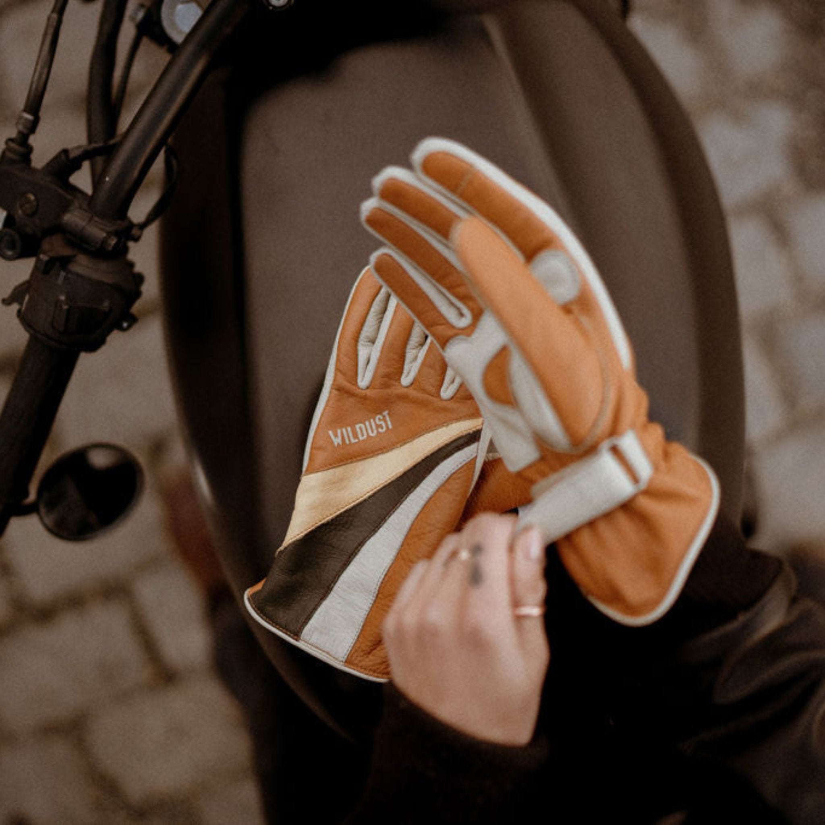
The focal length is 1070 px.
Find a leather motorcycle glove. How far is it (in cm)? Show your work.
Position in the image: (544, 373)
Edges: (415, 152), (676, 597)
Apparent size = √((676 − 415)² + (597 − 152)²) = 516 px
Actual size ≈ 21.6 cm
Depth = focal length × actual size ÷ apparent size = 1070 × 21.6 ÷ 516 = 44.8 cm
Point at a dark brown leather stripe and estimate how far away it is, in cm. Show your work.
Position in the image: (336, 548)
Edges: (262, 615), (477, 431)
Apparent size = √((477 − 262)² + (615 − 431)²) = 283 px
Actual size ≈ 14.7 cm
Depth = focal length × actual size ÷ apparent size = 1070 × 14.7 ÷ 283 = 55.6 cm
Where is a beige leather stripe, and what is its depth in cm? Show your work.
Position in the image: (364, 477)
Edges: (281, 545), (479, 418)
Apparent size = √((479 − 281)² + (545 − 418)²) = 235 px
Actual size ≈ 12.2 cm
Depth = focal length × actual size ÷ apparent size = 1070 × 12.2 ÷ 235 = 55.5 cm
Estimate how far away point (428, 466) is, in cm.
54.9
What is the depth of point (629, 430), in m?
0.435
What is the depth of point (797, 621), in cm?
48.1
